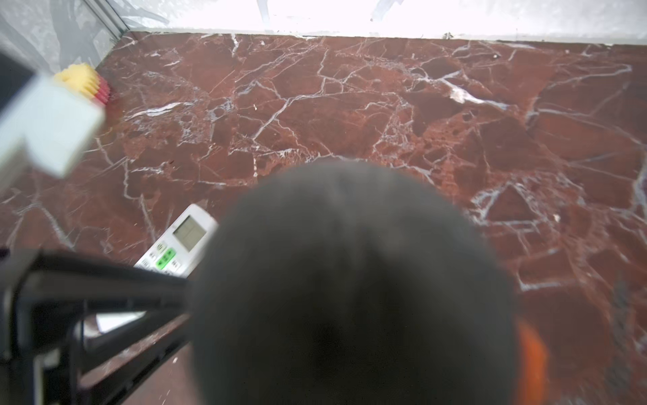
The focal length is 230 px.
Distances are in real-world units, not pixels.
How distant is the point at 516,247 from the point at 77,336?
31.1 centimetres

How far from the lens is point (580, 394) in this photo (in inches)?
6.68

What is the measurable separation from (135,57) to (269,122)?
14.21 inches

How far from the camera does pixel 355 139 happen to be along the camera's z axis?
292 mm

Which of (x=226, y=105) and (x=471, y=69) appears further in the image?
(x=226, y=105)

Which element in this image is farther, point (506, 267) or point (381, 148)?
point (381, 148)

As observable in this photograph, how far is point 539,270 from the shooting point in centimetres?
20.4

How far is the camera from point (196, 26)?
18.53 inches

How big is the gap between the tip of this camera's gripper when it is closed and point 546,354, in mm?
214

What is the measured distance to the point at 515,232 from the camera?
21.9cm

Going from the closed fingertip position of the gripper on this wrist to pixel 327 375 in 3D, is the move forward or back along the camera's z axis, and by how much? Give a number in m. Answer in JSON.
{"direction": "back", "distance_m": 0.028}

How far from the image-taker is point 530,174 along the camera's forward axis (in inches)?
9.36

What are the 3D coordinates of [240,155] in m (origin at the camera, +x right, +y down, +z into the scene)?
(-0.102, -0.062, 0.312)

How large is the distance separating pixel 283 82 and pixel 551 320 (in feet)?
1.309

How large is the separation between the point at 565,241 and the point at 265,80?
410 mm

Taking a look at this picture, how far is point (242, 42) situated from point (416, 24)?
0.300 meters

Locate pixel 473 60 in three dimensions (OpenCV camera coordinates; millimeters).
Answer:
(216, -182, 309)

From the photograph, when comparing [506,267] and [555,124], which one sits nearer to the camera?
[506,267]

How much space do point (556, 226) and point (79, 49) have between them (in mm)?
860

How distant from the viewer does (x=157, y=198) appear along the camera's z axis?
12.13 inches

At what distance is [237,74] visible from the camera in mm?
382

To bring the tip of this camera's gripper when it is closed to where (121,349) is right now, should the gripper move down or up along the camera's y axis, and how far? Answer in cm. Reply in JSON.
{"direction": "down", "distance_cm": 2.8}

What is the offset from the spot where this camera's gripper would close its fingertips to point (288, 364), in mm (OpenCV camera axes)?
(-9, 9, -4)

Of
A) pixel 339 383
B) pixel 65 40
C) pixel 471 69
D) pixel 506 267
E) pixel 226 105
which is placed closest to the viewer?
pixel 339 383

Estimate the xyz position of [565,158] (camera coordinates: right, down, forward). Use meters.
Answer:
(0.263, -0.045, 0.238)

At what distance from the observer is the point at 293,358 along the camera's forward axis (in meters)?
0.098

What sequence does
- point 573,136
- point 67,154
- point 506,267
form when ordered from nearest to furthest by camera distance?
point 67,154, point 506,267, point 573,136
